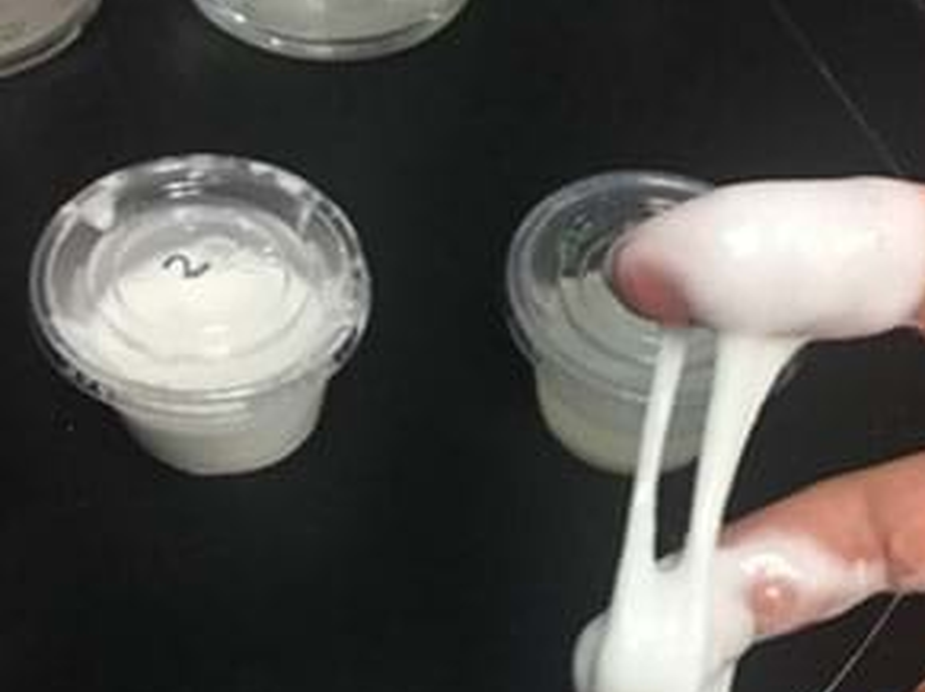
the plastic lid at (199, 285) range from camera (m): 0.487
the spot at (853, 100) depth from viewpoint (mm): 563
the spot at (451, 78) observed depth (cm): 55.6
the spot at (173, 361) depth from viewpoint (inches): 18.8
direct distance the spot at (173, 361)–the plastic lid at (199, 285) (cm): 1.7
